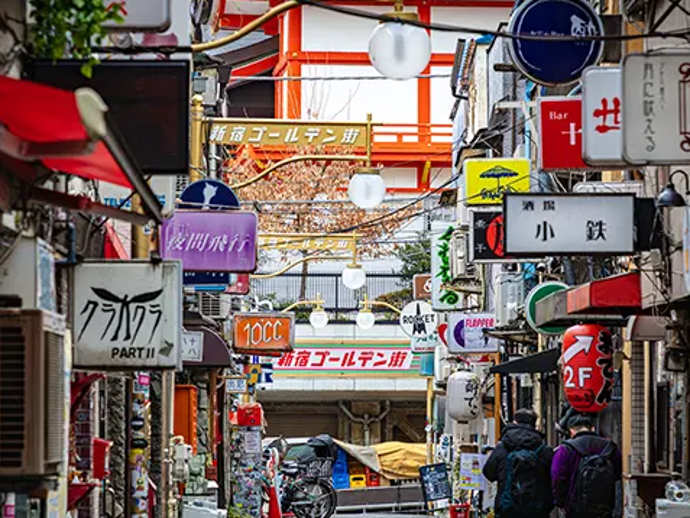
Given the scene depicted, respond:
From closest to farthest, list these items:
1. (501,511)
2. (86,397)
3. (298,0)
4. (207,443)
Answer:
(298,0) → (86,397) → (501,511) → (207,443)

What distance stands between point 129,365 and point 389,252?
4559 cm

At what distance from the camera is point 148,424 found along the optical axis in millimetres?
20898

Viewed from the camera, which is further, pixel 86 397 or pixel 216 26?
pixel 216 26

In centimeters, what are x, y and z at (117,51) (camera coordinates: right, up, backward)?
(-169, 154, -1165)

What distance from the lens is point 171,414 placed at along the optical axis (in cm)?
2341

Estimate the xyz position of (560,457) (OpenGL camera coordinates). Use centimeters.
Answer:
(270, -249, -1969)

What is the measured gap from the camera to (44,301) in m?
10.5

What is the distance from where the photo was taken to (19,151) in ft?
24.0

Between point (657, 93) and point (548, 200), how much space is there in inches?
186

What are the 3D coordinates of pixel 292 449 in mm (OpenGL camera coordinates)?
(-1469, -5370, -44191)

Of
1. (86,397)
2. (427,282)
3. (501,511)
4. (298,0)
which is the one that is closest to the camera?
(298,0)

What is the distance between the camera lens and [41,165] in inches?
351

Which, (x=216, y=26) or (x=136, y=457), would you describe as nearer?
(x=136, y=457)

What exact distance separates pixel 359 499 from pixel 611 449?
2903 cm

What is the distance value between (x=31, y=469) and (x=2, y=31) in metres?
3.32

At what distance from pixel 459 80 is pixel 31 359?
37.1m

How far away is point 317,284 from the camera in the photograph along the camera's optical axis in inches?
2337

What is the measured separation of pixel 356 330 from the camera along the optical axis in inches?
2207

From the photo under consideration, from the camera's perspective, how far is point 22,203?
1001 centimetres

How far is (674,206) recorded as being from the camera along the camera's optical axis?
15.3 meters

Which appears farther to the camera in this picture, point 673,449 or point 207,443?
point 207,443

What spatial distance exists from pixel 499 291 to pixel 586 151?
67.3ft
